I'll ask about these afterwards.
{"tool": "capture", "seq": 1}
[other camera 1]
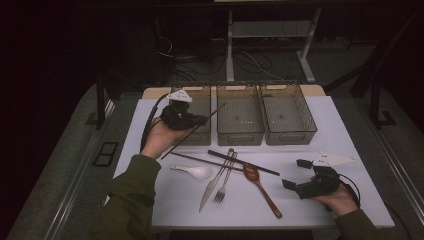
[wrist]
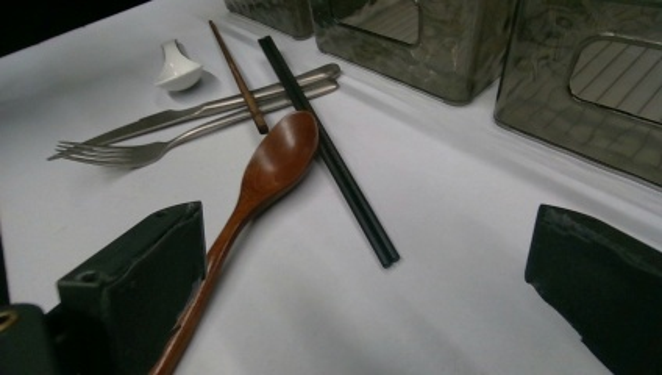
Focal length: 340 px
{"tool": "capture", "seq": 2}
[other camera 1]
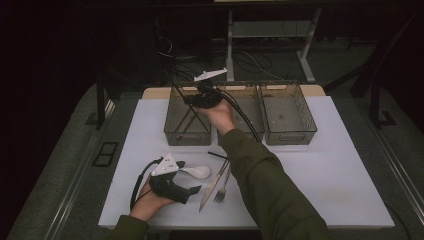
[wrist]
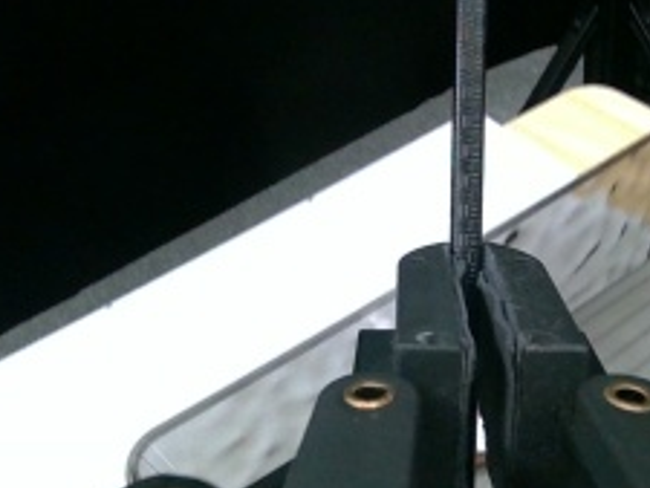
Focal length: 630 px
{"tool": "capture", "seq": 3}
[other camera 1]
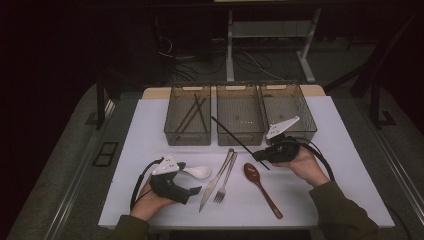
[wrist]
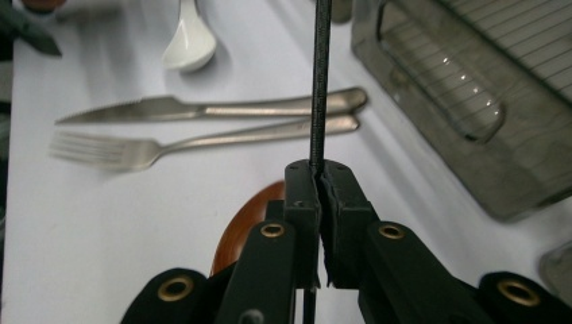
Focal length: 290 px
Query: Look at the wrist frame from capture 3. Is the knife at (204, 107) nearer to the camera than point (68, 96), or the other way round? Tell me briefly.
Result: That would be the knife at (204, 107).
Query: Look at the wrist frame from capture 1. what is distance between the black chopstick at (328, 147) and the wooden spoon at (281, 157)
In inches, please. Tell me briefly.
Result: About 1.1 inches apart.
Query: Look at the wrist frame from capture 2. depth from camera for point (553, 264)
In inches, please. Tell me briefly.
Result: It's 9.7 inches away.
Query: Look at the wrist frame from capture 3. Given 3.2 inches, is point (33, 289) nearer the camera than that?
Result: Nope.
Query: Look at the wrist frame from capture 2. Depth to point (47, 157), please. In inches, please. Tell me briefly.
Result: It's about 26.6 inches away.
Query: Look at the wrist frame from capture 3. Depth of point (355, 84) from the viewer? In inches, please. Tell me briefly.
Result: Depth: 7.8 inches.
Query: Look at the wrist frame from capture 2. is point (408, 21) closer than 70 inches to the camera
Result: Yep.
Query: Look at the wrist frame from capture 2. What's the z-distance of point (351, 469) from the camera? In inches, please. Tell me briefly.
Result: Estimated at 2.2 inches.
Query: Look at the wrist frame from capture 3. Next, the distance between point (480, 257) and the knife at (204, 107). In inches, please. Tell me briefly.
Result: That's roughly 7.2 inches.
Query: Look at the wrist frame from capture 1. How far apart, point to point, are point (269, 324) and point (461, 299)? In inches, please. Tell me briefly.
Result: I get 3.2 inches.
